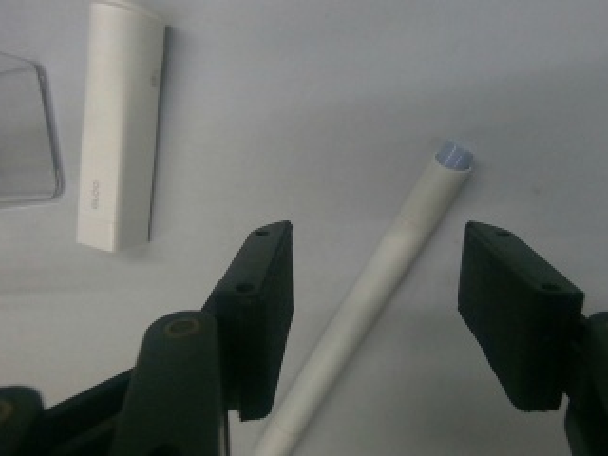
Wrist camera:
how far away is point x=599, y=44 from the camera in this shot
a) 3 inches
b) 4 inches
b)
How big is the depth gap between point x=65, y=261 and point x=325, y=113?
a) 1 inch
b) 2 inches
b)
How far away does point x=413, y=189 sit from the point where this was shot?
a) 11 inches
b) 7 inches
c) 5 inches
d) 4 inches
c)
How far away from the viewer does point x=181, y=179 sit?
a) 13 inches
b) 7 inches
b)
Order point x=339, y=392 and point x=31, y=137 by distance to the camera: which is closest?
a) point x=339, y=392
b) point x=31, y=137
a)
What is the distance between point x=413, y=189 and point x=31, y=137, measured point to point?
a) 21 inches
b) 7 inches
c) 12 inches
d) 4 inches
b)
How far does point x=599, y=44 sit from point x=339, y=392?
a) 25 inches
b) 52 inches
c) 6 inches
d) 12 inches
c)
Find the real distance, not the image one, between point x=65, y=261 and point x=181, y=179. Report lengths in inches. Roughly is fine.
3 inches
